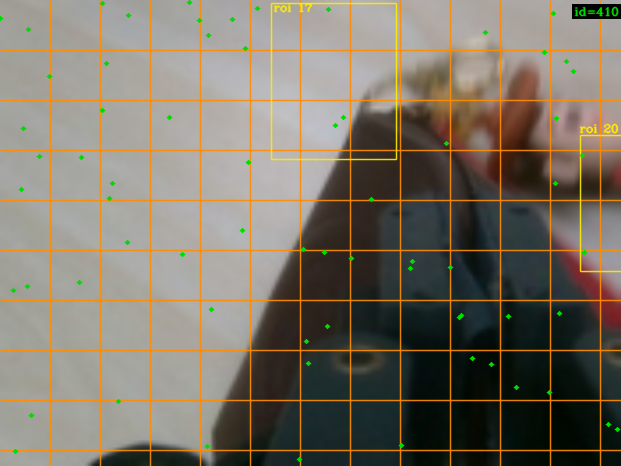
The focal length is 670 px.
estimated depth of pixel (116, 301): 26.4 cm.
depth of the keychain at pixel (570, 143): 21.1 cm.
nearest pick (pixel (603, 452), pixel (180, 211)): Pixel (603, 452).
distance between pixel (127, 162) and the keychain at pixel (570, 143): 17.5 cm.
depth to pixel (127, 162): 28.5 cm.
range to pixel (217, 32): 29.1 cm.
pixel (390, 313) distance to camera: 7.8 cm.
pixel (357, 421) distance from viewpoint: 6.1 cm.
